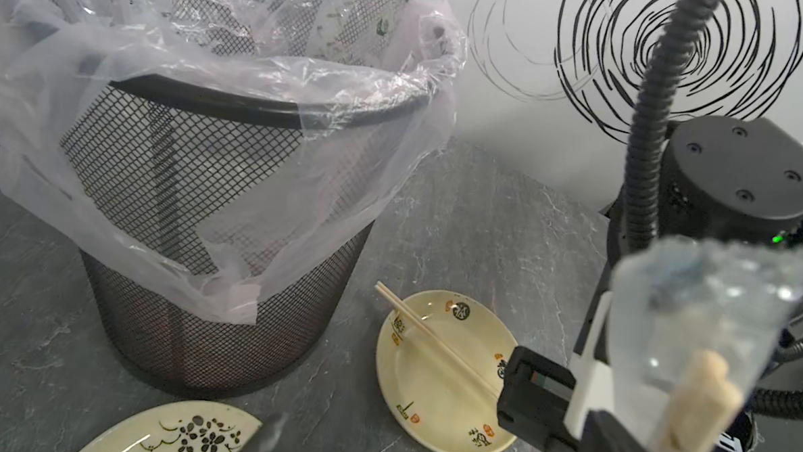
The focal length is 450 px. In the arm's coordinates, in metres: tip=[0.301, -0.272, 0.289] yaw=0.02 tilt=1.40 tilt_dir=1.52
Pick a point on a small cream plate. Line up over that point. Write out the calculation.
Small cream plate: at (426, 416)
Spot straight below the gripper: below the picture
Offset right in the picture ≈ 0.088 m
Offset up in the picture ≈ 0.144 m
Picture right, in the arm's axes = (cos(yaw), sin(yaw)) = (cos(0.02), sin(0.02)) = (1.000, 0.020)
Picture up, in the arm's axes = (-sin(yaw), cos(yaw)) = (-0.020, 1.000)
Move = offset right × picture right + offset up × picture up = 0.088 × (1.000, 0.020) + 0.144 × (-0.020, 1.000) = (0.085, 0.146) m
Goal = tip + move = (0.301, -0.272) + (0.085, 0.146) = (0.386, -0.126) m
Distance to move = √(0.085² + 0.146²) = 0.169 m
Lined up already (within 0.02 m)? 0.169 ≥ 0.02, so no
